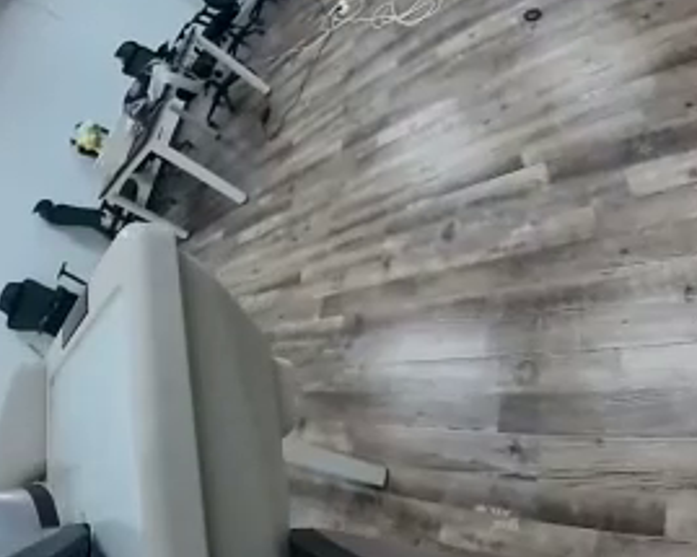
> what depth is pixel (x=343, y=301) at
1526 millimeters
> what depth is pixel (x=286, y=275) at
1820 millimeters
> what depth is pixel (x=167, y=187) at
3829 millimeters
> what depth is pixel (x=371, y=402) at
1242 millimeters
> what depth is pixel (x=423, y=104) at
1736 millimeters
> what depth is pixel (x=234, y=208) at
2504 millimeters
